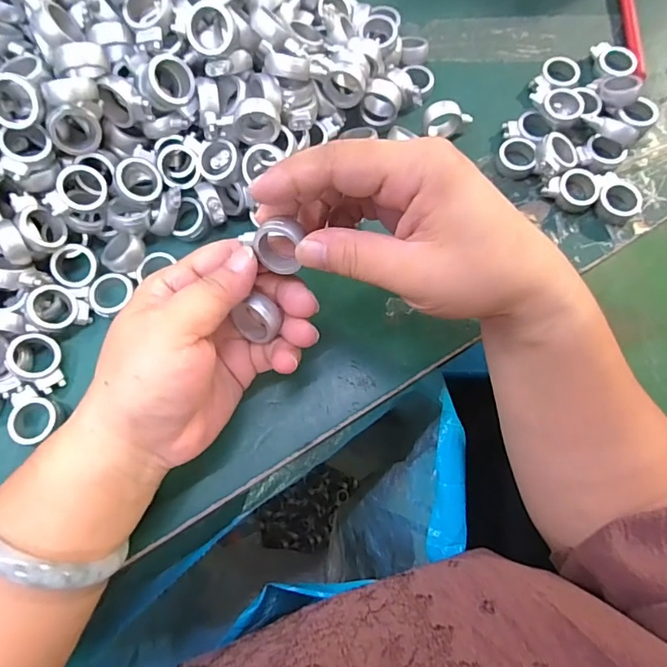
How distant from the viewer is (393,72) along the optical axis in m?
0.31

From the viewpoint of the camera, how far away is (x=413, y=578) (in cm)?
25.3

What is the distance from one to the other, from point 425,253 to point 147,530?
0.20 meters

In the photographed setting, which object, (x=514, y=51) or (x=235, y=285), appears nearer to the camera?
(x=235, y=285)

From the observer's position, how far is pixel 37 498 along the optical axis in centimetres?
19.1

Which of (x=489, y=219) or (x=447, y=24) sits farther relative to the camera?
(x=447, y=24)

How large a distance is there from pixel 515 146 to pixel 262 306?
0.20m

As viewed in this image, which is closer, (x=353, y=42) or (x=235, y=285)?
(x=235, y=285)

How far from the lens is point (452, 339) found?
0.28 meters

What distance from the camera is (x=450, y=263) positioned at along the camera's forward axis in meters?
0.19

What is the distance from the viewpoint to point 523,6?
1.163 ft

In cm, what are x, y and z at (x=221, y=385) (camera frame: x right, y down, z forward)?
(-5.5, 2.6, 23.3)

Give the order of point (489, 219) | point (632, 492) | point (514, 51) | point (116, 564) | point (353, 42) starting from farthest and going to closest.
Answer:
1. point (514, 51)
2. point (353, 42)
3. point (632, 492)
4. point (116, 564)
5. point (489, 219)

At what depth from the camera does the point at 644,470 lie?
0.779ft

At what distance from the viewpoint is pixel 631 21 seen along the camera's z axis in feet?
1.12

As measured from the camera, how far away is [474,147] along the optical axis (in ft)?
1.05

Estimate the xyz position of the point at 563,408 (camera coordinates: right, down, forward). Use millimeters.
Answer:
(112, 36, 230)

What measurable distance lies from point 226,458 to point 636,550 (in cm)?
21.4

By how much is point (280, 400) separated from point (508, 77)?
0.28 meters

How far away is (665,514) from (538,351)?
0.11 m

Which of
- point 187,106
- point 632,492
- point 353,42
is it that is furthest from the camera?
point 353,42

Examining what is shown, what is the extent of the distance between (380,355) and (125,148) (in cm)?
19.5

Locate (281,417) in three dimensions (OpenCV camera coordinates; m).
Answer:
(-0.030, 0.048, 0.269)
